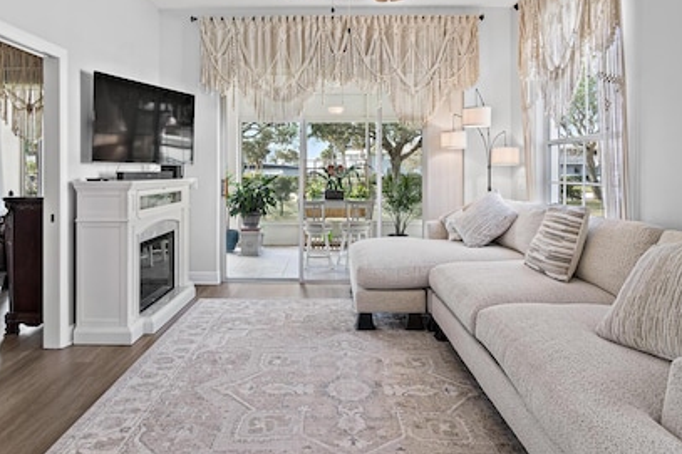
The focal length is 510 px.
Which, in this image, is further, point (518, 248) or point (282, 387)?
point (518, 248)

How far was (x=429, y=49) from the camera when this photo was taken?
5.00 meters

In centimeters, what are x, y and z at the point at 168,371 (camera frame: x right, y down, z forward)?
(-98, 81, 294)

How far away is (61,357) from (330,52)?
138 inches

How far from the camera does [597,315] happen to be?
2259 mm

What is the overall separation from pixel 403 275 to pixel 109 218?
6.74 feet

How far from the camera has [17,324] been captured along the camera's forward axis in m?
3.62

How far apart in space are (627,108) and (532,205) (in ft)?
3.72

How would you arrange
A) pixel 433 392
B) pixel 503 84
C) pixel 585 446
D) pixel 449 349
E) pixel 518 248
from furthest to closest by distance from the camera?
pixel 503 84
pixel 518 248
pixel 449 349
pixel 433 392
pixel 585 446

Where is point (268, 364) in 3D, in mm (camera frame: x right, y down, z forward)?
(-423, 797, 3035)

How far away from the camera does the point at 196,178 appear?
512cm

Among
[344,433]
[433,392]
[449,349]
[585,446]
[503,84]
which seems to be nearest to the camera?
[585,446]

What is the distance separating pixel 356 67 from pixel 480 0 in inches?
52.1

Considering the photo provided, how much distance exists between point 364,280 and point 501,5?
3.19 m

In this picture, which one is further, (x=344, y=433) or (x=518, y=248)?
(x=518, y=248)

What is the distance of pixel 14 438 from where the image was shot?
223cm

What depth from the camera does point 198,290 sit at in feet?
16.4

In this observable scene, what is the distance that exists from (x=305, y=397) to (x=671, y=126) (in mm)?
2476

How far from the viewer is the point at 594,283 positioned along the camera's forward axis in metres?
2.91

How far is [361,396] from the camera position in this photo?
2622mm

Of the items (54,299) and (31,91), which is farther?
(31,91)

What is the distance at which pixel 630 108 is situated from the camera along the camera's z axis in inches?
128

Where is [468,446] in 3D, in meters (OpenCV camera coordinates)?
(0.52, 0.89, 2.16)
